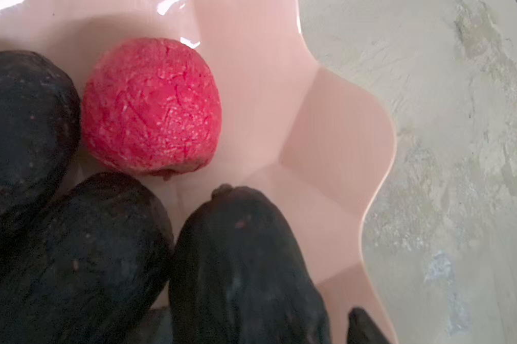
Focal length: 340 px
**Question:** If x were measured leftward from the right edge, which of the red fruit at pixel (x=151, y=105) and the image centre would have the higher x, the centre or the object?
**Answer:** the object

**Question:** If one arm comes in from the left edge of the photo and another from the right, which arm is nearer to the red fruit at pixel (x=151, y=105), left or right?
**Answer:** left

